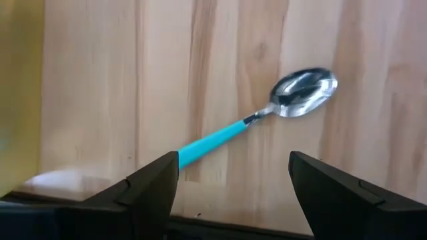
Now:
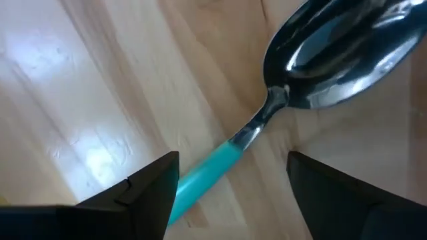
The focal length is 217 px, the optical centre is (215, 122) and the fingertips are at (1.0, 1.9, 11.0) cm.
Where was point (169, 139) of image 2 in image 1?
[205, 113]
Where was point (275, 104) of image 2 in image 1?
[268, 110]
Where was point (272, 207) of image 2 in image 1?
[246, 174]
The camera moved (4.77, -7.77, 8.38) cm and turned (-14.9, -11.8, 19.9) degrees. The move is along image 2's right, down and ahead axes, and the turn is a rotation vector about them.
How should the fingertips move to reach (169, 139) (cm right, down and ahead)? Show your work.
Same point in image 1: (205, 113)
Lens distortion: small
With the camera's turn undone = (205, 113) rotated by (14.9, 11.8, -19.9) degrees = (237, 51)
Shift in y = 51 - 139 = -88 px
Pixels from centre = 51 - 122 = -71 px
Depth = (focal length * move down - pixels from centre * move ahead) / shift = (217 * (-7.77) - (-71) * 8.38) / (-88) = (-1686.09 - (-594.98)) / (-88) = -1091.11 / (-88) = 12.4 cm
Right of the camera = (x - centre x) * depth / focal length = (169 - 215) * 12.4 / 217 = -2.6 cm
Down from the camera = (y - centre y) * depth / focal length = (139 - 122) * 12.4 / 217 = 1.0 cm
Offset = (right, down, depth) - fingertips = (-2.6, 1.0, 12.4) - (1.0, 1.9, 11.0) = (-3.6, -0.9, 1.4) cm
Between the fingers? no
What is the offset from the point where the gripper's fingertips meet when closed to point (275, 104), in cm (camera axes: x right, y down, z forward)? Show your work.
Same point in image 1: (268, 110)
Lens distortion: small
With the camera's turn undone = (268, 110) rotated by (14.9, 11.8, -19.9) degrees = (304, 20)
Shift in y = 20 - 104 = -84 px
Pixels from centre = 20 - 122 = -102 px
Depth = (focal length * move down - pixels from centre * move ahead) / shift = (217 * (-7.77) - (-102) * 8.38) / (-84) = (-1686.09 - (-854.76)) / (-84) = -831.33 / (-84) = 9.9 cm
Right of the camera = (x - centre x) * depth / focal length = (275 - 215) * 9.9 / 217 = 2.7 cm
Down from the camera = (y - centre y) * depth / focal length = (104 - 122) * 9.9 / 217 = -0.8 cm
Offset = (right, down, depth) - fingertips = (2.7, -0.8, 9.9) - (1.0, 1.9, 11.0) = (1.7, -2.7, -1.1) cm
Between the fingers? no
